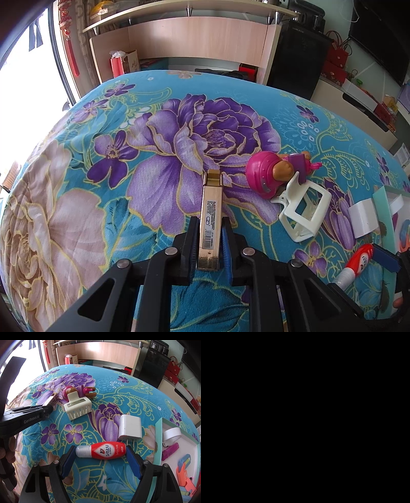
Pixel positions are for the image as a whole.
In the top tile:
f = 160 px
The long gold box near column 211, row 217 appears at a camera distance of 10.9 centimeters.
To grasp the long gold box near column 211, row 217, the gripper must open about 1.5 centimeters.
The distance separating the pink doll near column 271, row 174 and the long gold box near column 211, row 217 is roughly 5.9 centimeters.
